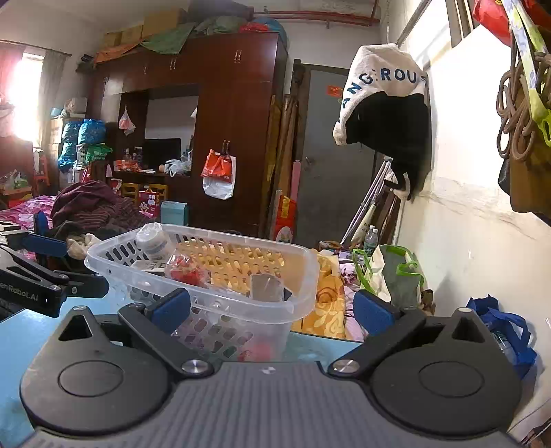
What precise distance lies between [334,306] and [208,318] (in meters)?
0.763

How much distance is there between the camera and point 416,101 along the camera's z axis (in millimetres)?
1029

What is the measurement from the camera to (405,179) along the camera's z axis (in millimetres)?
1164

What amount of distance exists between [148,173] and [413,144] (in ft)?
8.582

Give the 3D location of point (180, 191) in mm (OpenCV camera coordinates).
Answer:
(-970, -415, 2576)

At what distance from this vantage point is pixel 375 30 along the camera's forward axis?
7.098 ft

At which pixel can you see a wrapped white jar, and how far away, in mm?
(155, 240), 311 mm

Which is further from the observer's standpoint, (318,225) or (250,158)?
(318,225)

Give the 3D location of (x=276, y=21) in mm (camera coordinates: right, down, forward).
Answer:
(45, -2348, 2178)

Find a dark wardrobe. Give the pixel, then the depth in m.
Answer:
[234, 138], 2.347 m

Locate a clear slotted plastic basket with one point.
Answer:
[303, 293]

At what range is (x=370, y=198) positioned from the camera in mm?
1783

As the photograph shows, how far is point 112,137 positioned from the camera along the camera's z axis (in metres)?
2.623

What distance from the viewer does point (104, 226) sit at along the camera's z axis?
113.0cm

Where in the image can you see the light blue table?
(21,327)

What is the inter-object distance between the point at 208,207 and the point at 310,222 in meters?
1.069

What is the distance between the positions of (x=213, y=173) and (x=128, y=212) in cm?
108.9

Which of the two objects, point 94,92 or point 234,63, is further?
point 94,92

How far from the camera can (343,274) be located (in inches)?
42.32

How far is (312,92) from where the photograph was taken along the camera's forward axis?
237.2 cm
